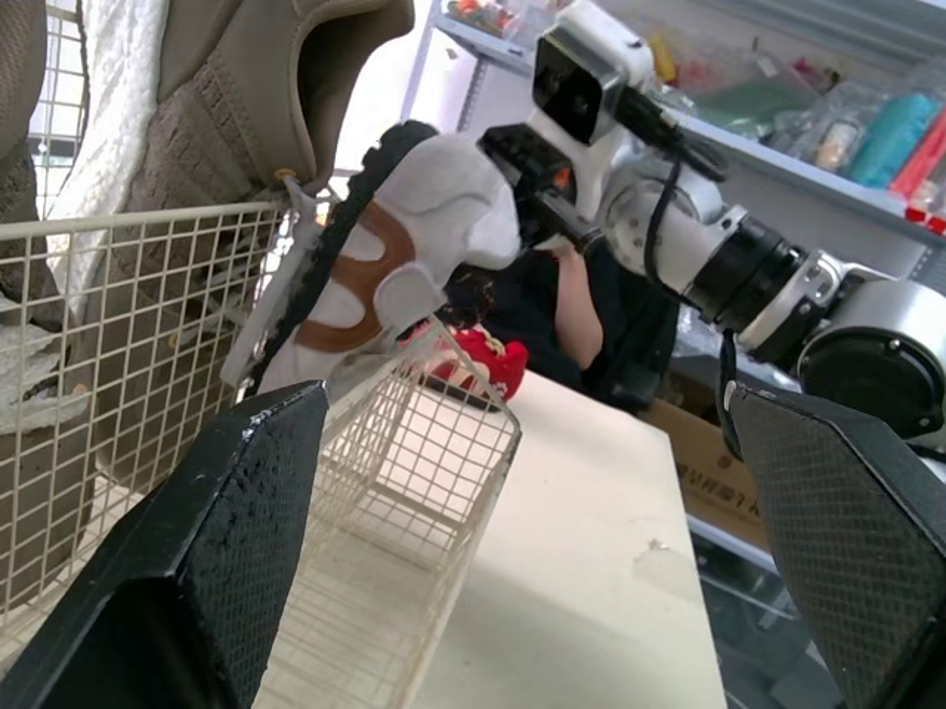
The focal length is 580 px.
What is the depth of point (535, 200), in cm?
25.4
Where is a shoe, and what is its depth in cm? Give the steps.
Position in the image: (435, 214)
Opposite edges: (279, 330), (492, 164)
Size in pixels = √((492 − 279)² + (330 − 164)²) = 270 px
Physical size ≈ 10.0 cm
Distance = focal length × physical size ÷ size in pixels = 580 × 10.0 ÷ 270 = 21.5 cm
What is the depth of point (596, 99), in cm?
24.6
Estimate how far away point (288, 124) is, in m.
0.21
